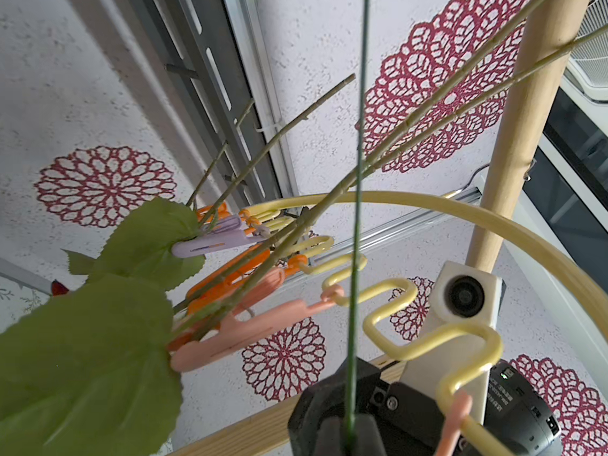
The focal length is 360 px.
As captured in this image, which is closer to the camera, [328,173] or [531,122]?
[531,122]

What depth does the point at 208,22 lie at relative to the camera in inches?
13.95

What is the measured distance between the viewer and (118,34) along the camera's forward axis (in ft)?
1.31

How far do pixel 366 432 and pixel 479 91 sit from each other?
27.64 inches

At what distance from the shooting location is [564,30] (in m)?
0.18

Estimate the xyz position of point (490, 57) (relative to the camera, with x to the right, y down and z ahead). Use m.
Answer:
(0.316, -0.270, 0.571)

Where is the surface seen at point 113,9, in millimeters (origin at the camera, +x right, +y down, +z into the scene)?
(-177, -196, 378)

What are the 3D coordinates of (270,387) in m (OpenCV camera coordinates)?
(-0.074, 0.359, 0.876)

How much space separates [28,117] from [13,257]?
0.846ft

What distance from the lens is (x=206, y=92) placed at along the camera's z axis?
0.32 m

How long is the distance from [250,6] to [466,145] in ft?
1.93

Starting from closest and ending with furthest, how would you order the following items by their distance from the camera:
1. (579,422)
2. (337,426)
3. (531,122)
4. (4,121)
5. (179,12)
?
(337,426) < (531,122) < (179,12) < (4,121) < (579,422)

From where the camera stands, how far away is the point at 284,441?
0.48 meters

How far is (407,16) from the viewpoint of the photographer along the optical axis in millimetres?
467

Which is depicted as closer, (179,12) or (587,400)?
(179,12)

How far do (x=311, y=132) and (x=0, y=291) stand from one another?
0.47 meters

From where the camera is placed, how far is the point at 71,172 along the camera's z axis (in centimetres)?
52.2

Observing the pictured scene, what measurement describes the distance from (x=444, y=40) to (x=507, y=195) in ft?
1.14

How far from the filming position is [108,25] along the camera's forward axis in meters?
0.39

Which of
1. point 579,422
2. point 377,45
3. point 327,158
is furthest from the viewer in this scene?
point 579,422

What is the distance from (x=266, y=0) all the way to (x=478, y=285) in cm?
36.4

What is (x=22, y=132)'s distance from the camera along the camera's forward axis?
456 mm
